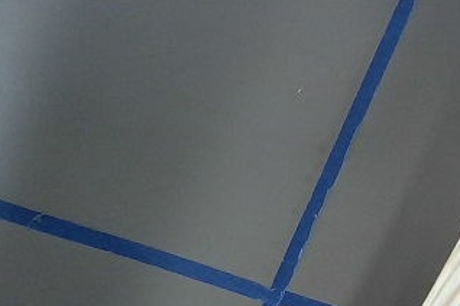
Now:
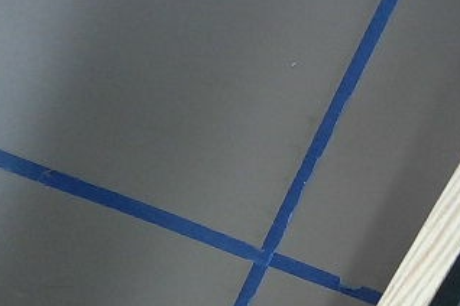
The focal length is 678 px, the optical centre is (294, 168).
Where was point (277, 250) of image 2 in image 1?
[288, 288]
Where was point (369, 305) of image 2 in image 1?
out of view
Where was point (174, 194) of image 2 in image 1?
[175, 234]
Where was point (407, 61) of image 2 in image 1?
[420, 82]
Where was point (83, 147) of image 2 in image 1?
[75, 189]
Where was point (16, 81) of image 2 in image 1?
[1, 121]
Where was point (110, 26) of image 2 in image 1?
[100, 58]
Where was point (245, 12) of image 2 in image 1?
[244, 37]
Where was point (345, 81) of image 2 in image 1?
[354, 106]
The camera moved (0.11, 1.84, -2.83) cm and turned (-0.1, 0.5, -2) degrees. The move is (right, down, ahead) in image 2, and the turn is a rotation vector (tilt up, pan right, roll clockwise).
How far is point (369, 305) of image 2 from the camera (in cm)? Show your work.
In image 1: out of view, so can't triangulate
Depth ≈ 45.2 cm
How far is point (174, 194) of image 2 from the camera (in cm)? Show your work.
In image 1: (175, 234)
Lens distortion: small
With the camera's turn undone = (175, 234) rotated by (0.1, -0.5, 2) degrees = (167, 229)
Parallax in y = 229 - 194 = 35 px
Pixels from centre = 229 - 168 = 61 px
Depth = (focal length × move down - pixels from centre × move ahead) / parallax = (678 × 1.84 - 61 × (-2.83)) / 35 = (1247.52 - (-172.63)) / 35 = 1420.15 / 35 = 40.6 cm
